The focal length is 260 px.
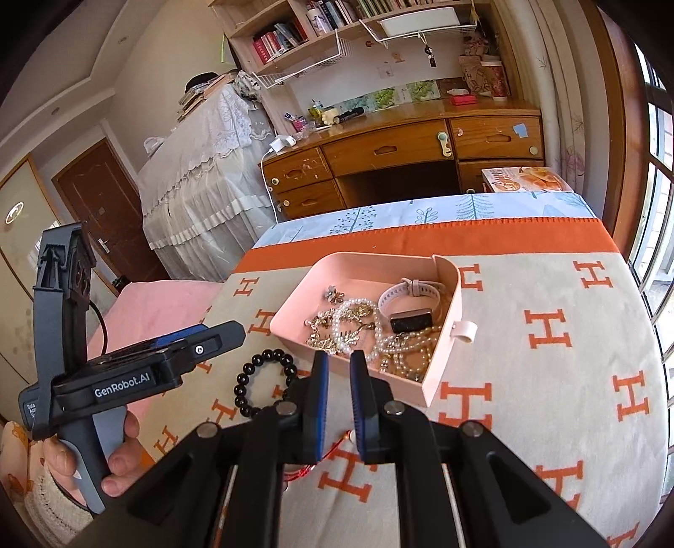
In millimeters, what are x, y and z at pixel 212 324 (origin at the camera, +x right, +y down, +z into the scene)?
(-215, 58, 403)

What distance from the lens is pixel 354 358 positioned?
4.45 inches

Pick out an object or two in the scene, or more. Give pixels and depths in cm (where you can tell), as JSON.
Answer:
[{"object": "pink watch", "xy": [411, 304]}, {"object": "white ring", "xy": [464, 331]}, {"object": "black bead bracelet", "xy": [253, 380]}, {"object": "pink tray", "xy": [295, 308], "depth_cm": 29.8}]

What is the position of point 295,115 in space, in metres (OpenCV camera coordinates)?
(-0.241, -1.001, 1.212)

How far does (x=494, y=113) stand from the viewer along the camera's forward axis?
561 mm

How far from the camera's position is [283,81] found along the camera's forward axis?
3.033 feet

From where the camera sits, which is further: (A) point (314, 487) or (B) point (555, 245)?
(B) point (555, 245)

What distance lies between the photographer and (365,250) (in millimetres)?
374

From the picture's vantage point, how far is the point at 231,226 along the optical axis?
131.1 centimetres

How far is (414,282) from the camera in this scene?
267 mm

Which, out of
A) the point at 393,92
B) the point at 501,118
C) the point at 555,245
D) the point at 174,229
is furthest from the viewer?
the point at 174,229

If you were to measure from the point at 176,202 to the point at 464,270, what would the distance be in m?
1.715

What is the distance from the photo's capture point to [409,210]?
0.416 metres

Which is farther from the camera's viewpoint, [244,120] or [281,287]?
[244,120]

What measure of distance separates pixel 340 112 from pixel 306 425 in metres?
1.523

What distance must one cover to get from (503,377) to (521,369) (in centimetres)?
1.9

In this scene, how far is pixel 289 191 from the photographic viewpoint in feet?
3.698

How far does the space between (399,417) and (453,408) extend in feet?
0.472
